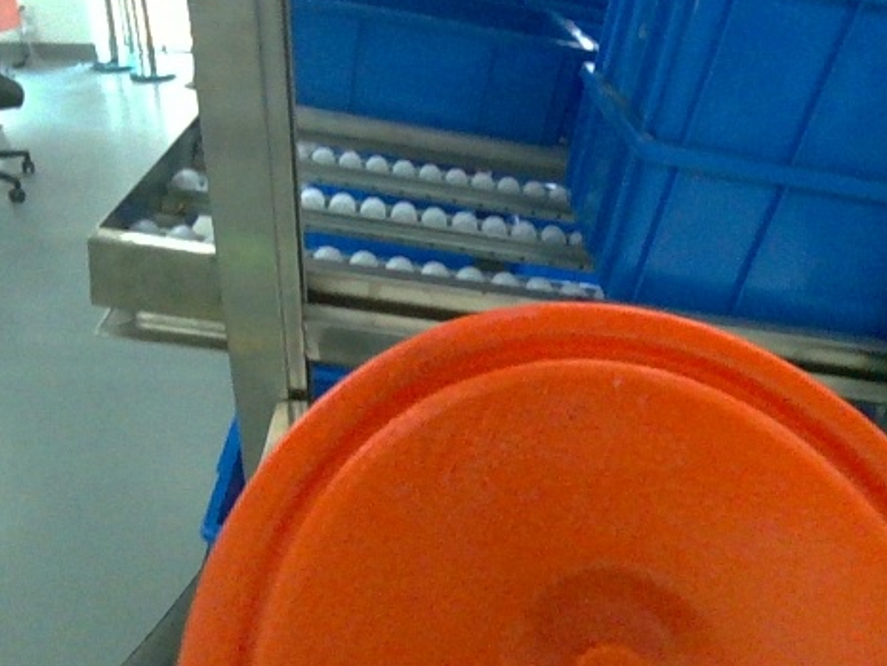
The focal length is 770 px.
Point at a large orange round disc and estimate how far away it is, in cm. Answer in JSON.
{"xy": [613, 541], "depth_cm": 8.3}
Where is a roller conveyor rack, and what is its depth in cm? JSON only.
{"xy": [372, 203], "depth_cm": 90.2}
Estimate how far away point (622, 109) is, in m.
0.764
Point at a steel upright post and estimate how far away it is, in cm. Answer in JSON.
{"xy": [243, 109], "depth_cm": 54.4}
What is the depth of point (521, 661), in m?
0.080
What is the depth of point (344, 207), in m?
0.892
